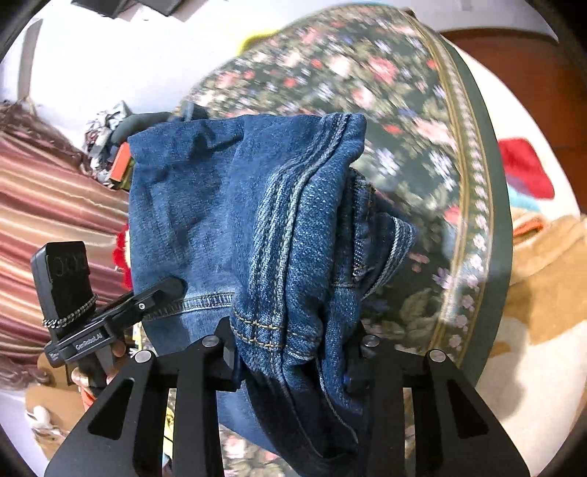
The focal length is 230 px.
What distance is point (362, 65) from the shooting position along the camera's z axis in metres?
0.26

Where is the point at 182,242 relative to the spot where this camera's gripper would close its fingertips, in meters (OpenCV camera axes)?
(-0.073, -0.037, 0.017)

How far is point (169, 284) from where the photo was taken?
141 mm

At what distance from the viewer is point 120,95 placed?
3.432 feet

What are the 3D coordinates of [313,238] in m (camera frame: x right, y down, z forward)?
(0.009, -0.002, 0.070)

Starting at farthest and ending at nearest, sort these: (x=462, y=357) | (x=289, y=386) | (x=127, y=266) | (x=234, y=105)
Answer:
(x=127, y=266)
(x=234, y=105)
(x=462, y=357)
(x=289, y=386)

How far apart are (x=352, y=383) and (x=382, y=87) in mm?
367

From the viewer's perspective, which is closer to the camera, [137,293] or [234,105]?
[137,293]

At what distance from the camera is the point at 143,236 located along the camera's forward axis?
0.14 metres

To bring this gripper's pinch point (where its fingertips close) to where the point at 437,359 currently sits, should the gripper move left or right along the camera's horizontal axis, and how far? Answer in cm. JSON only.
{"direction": "right", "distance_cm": 5.4}

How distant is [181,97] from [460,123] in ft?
5.39

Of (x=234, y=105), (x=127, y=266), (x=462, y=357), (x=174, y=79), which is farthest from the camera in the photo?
(x=174, y=79)

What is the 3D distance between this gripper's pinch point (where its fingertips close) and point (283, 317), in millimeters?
61

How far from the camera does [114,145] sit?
1.09m

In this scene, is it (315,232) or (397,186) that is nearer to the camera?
(315,232)

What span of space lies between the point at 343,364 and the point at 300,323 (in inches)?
0.88

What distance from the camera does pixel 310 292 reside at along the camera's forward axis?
0.07 m

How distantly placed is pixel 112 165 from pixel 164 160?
160.7 centimetres

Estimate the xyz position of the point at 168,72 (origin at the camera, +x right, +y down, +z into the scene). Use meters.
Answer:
(-0.752, -1.092, 0.981)

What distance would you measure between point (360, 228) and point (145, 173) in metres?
0.16

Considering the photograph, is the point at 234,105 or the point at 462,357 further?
the point at 234,105

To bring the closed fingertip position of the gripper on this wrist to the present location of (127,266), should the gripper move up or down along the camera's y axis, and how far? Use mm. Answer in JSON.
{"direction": "down", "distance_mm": 43}

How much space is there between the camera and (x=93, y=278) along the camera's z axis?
50.23 inches

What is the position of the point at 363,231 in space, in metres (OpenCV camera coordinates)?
(0.029, -0.004, 0.082)

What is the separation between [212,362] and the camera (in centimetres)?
6.8

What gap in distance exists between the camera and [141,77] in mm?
963

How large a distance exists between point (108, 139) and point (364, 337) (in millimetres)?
1839
